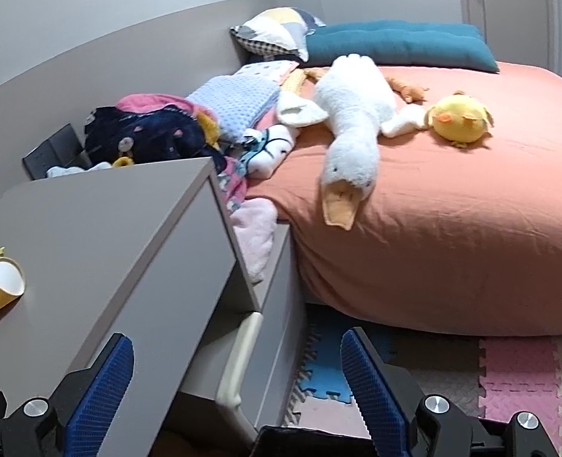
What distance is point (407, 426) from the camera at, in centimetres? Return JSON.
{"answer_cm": 7.0}

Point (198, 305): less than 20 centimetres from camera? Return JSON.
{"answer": false}

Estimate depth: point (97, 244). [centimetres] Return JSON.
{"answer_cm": 33.5}

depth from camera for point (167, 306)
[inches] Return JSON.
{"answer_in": 14.0}

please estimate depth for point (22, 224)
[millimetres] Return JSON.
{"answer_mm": 420}

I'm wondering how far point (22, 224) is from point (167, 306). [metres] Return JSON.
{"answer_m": 0.293}

